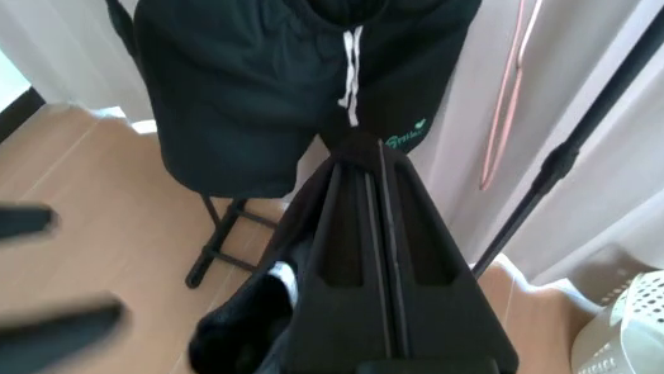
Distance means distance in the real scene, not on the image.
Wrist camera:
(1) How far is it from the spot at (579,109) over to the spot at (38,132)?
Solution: 191.7 cm
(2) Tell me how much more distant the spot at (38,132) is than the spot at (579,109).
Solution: 99.2 cm
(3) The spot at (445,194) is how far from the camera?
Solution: 114.0 cm
